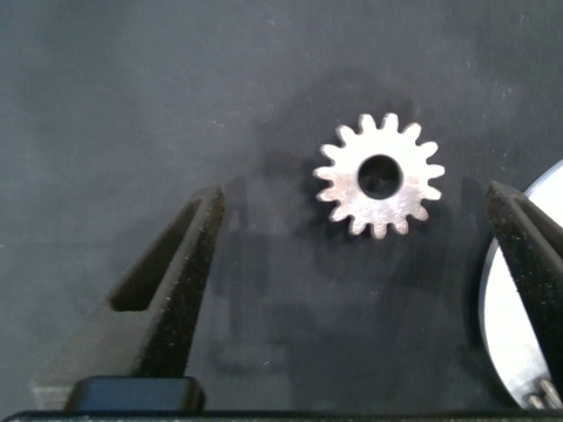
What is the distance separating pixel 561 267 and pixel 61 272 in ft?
0.610

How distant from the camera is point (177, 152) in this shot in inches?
6.11

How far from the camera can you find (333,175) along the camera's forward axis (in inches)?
5.13

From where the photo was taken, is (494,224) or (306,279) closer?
(494,224)

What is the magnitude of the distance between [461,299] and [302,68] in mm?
109

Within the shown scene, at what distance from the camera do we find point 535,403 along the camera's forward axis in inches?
5.38

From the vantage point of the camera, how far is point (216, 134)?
15.1 centimetres

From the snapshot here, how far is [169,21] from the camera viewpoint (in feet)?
0.480

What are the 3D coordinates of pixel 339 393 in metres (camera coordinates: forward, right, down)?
(0.163, 0.026, 0.079)

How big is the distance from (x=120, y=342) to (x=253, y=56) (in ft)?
0.357

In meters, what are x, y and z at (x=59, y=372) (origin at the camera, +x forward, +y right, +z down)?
(0.071, -0.039, 0.028)

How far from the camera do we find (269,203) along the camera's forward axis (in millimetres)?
152

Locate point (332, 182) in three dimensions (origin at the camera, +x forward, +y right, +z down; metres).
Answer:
(0.131, 0.018, -0.010)

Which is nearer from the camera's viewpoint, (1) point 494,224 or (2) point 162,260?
(2) point 162,260

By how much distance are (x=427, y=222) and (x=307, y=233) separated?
0.047 m

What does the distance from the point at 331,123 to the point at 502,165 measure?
6.6cm

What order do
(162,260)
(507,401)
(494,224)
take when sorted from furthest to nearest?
1. (507,401)
2. (494,224)
3. (162,260)

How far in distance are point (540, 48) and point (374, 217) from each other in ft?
0.274

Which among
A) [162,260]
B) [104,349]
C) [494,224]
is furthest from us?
[494,224]

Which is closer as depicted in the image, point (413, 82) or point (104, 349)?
point (104, 349)

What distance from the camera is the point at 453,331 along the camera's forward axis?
0.149m

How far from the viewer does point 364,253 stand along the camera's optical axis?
0.491 feet

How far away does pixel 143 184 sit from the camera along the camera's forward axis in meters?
0.160
